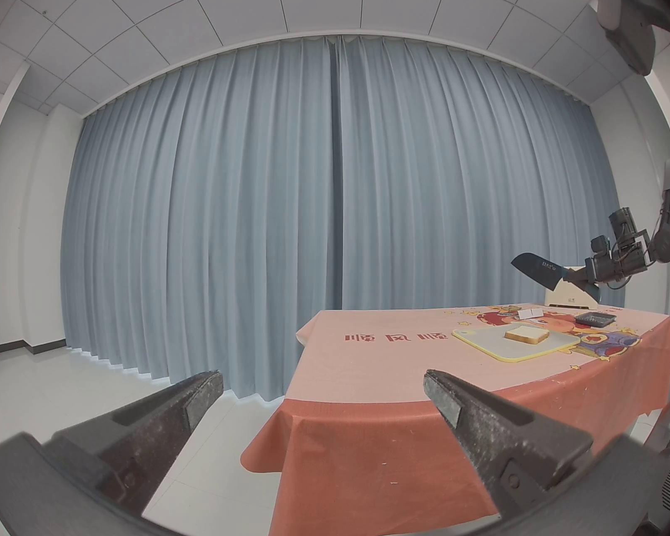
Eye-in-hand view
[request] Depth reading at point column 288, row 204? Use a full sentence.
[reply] The distance from the camera to point column 288, row 204 comes out to 1.3m.
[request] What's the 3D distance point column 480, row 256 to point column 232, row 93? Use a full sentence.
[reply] Point column 480, row 256 and point column 232, row 93 are 2.2m apart.
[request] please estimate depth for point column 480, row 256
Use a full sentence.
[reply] The estimated depth of point column 480, row 256 from the camera is 1.3m.
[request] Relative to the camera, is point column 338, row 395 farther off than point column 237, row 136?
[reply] No
